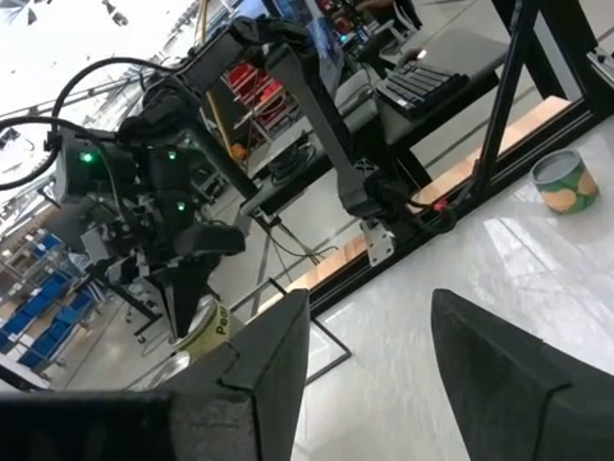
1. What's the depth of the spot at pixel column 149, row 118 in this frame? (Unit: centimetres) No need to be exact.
44
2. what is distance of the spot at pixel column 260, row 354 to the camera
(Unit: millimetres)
70
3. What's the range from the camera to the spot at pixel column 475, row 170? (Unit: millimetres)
649
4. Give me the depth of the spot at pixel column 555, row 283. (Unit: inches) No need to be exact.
18
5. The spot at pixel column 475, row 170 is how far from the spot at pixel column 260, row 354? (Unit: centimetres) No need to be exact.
65
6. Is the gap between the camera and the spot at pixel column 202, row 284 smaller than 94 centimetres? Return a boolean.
true
